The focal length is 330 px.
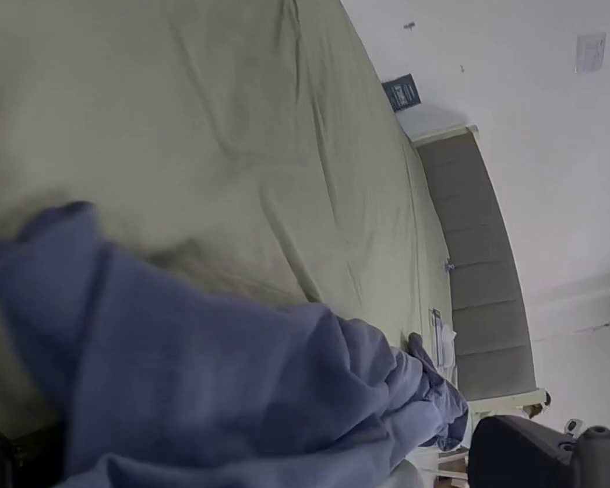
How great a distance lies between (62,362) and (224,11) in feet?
0.784

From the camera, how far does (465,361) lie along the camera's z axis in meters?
1.029

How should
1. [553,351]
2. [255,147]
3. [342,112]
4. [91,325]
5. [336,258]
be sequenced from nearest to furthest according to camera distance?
[91,325], [255,147], [336,258], [342,112], [553,351]

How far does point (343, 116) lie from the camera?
40.8 centimetres

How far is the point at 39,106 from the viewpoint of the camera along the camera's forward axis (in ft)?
0.268

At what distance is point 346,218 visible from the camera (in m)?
0.323

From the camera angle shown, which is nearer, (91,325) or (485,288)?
(91,325)

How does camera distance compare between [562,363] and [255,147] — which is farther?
[562,363]

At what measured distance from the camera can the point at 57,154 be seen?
0.087 m

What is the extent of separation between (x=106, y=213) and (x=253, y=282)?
0.086 metres

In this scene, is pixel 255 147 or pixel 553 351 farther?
pixel 553 351

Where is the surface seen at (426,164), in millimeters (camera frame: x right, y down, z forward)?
(534, -352, 1374)

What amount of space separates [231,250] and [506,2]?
4.393 ft

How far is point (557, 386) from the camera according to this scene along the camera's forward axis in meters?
1.924

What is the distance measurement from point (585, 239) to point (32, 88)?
256.6 centimetres

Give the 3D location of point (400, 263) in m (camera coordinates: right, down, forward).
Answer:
(0.152, 0.031, 0.514)

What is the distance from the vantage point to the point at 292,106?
26.9 centimetres

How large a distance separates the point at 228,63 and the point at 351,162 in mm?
223

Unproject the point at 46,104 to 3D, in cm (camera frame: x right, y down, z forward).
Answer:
(-8.7, -4.9, 8.4)

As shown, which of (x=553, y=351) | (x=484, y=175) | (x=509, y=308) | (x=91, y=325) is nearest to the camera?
(x=91, y=325)

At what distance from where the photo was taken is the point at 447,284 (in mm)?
1086

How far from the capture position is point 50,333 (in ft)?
0.234

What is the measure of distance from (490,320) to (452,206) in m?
0.473
